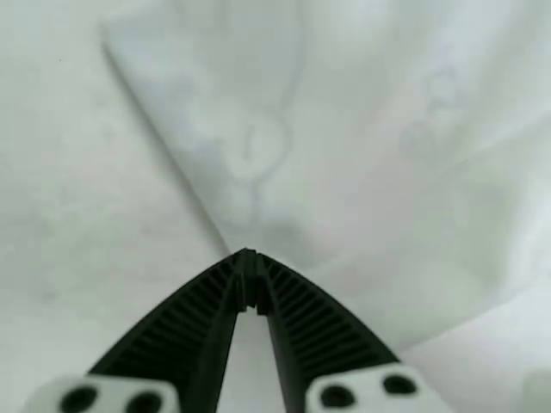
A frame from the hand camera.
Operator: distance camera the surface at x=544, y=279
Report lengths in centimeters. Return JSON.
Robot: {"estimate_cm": 17.5}
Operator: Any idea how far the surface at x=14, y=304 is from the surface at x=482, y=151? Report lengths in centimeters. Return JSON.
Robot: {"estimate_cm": 21.7}
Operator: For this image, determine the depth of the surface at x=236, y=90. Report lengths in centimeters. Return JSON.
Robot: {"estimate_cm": 16.3}
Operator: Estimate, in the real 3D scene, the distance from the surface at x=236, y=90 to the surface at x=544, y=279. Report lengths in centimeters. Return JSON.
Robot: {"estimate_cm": 16.0}
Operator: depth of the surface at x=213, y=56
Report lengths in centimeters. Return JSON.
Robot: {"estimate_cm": 16.1}
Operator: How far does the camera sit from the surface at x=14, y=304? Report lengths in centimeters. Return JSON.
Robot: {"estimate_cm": 17.5}
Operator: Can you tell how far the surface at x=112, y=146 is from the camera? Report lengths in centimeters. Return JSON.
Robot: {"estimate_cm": 16.5}
